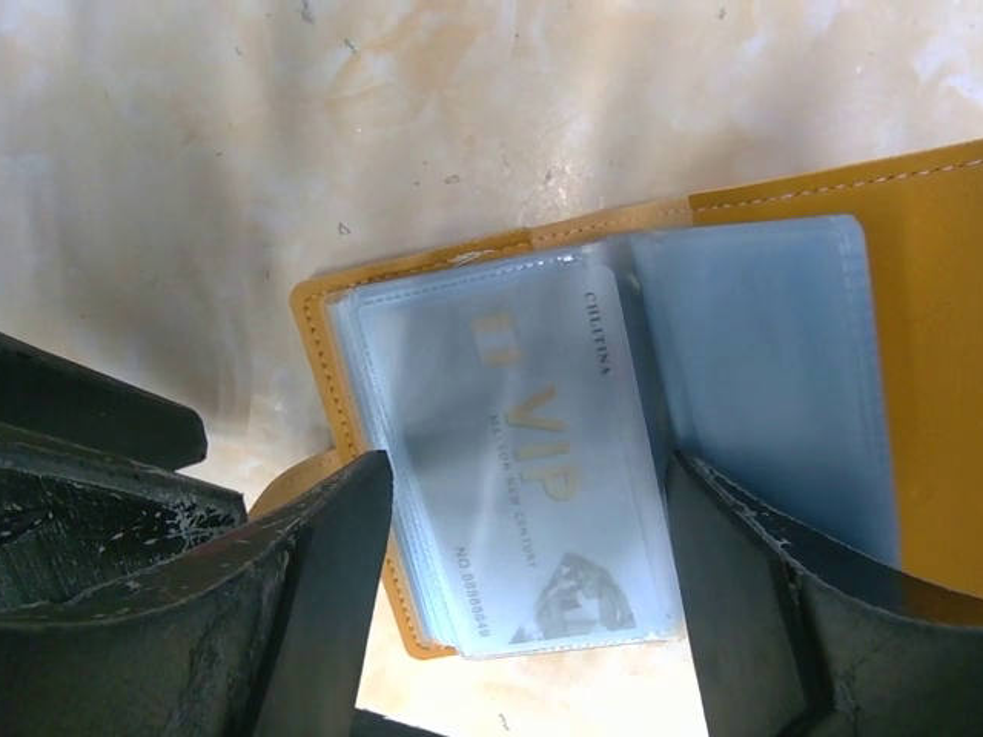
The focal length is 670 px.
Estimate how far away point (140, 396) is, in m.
0.151
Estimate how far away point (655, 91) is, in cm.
13.6
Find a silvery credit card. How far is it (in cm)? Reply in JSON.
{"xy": [489, 346], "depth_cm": 13.6}
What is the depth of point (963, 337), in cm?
11.1
